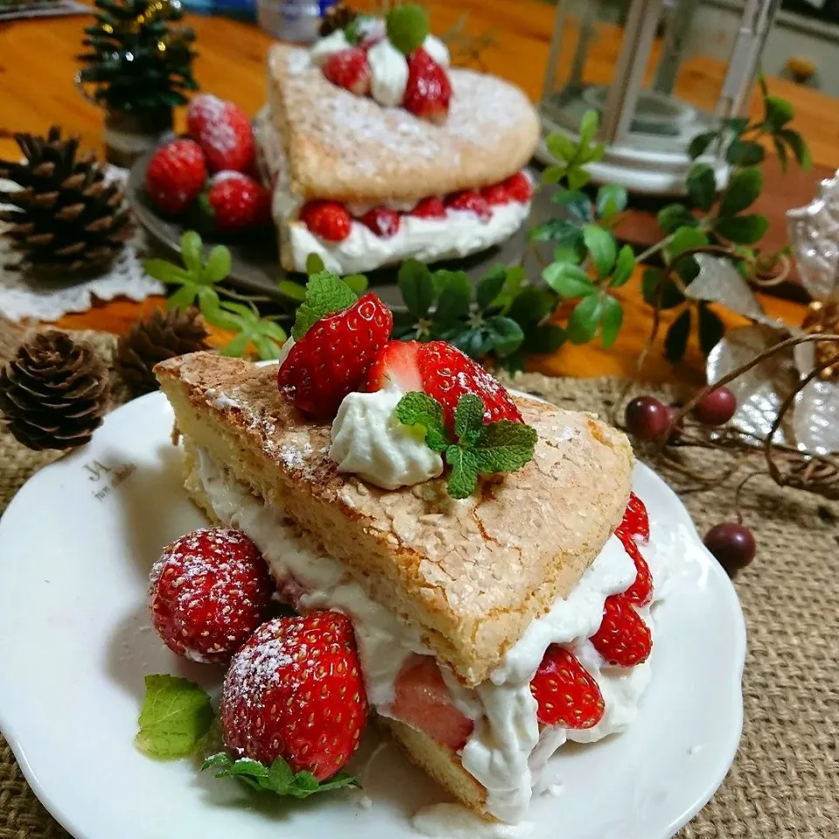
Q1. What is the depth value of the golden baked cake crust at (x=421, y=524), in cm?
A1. 27.1 cm

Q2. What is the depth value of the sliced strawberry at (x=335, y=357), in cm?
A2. 28.2 cm

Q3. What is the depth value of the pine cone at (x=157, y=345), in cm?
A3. 36.0 cm

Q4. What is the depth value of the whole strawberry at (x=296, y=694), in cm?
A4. 25.7 cm

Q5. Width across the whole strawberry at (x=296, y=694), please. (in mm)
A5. 30 mm

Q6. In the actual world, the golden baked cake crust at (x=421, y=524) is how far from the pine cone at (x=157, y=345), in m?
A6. 0.124 m

